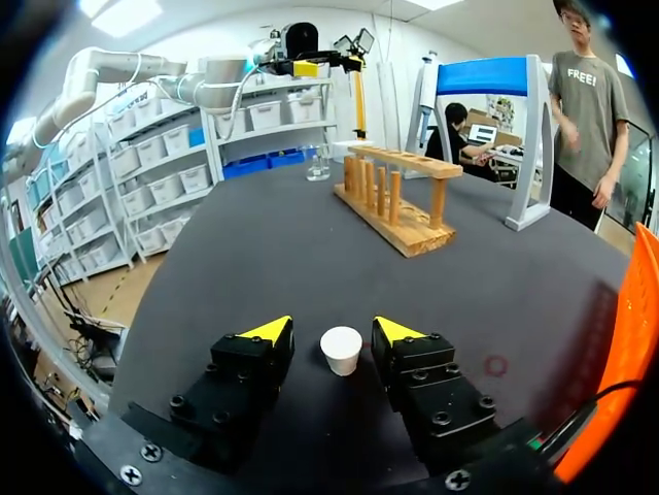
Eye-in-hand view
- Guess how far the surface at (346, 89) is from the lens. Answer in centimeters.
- 210.0 centimeters
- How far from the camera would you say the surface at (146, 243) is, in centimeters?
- 163.9 centimeters
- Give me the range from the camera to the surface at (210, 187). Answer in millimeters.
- 1773 millimeters
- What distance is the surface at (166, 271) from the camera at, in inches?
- 8.7 inches
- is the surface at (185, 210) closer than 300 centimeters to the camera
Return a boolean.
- true
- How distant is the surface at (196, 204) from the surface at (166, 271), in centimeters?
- 219.8 centimeters
